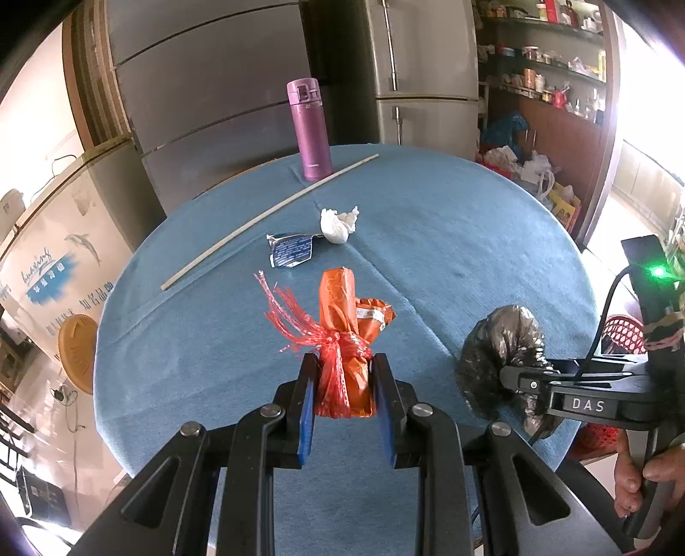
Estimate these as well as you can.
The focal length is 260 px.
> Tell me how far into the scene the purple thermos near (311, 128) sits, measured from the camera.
about 444 millimetres
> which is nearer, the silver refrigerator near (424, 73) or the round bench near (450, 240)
the round bench
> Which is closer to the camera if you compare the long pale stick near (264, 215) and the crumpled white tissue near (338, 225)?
the crumpled white tissue
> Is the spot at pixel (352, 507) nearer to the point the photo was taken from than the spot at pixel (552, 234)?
yes
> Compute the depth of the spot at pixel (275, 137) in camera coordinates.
about 694 millimetres
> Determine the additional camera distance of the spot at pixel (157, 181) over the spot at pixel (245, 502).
about 582 millimetres
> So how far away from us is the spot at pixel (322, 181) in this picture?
about 507 millimetres
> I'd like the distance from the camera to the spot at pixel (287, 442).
about 65 millimetres
